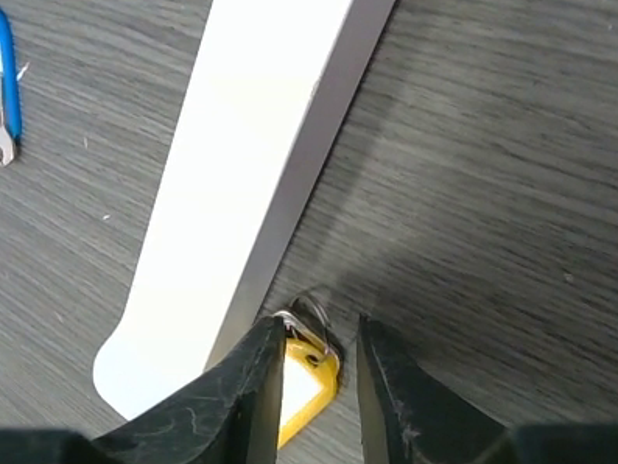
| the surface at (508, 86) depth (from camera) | 117 mm |
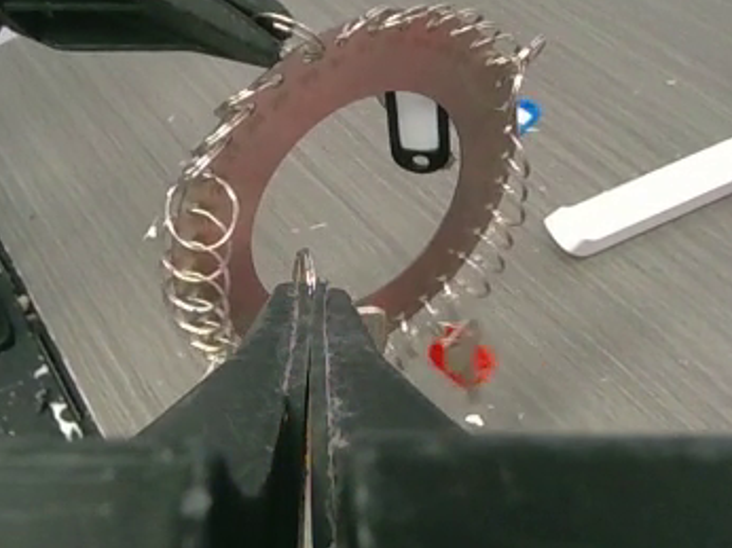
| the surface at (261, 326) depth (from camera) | 119 mm |
